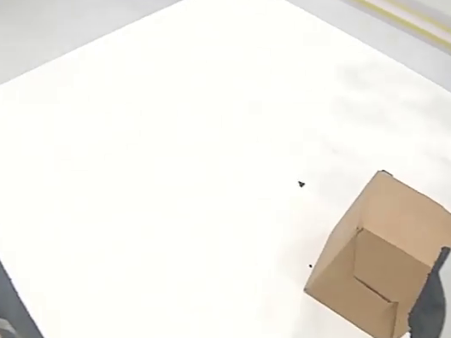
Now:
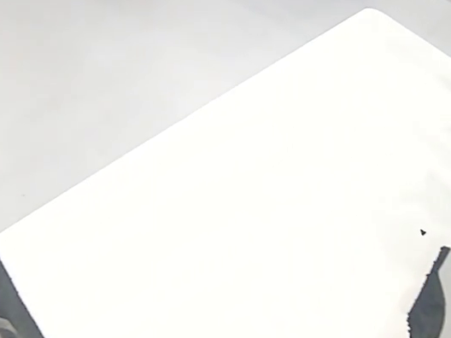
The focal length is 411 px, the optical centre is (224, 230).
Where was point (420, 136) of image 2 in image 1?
[296, 92]
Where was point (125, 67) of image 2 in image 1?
[6, 78]
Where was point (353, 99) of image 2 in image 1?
[219, 60]
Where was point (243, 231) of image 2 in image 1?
[77, 202]
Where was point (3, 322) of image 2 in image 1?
on the gripper
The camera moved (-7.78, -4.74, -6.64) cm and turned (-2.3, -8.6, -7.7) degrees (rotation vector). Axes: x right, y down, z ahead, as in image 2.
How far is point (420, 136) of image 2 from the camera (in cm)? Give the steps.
In image 1: (296, 92)
Lens distortion: small
Without the rotation = (296, 92) rotated by (2.3, 8.6, 7.7) degrees = (384, 83)
Disparity in y = 83 - 136 = -53 px
Pixels from centre = 83 - 230 = -147 px
Depth = (focal length · move down - pixels from centre · move ahead) / disparity = (411 · (-4.74) - (-147) · (-6.64)) / (-53) = (-1948.14 - 976.08) / (-53) = -2924.22 / (-53) = 55.2 cm
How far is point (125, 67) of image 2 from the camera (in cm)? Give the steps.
In image 1: (6, 78)
Lens distortion: too large to triangulate
Depth ≈ 143.7 cm
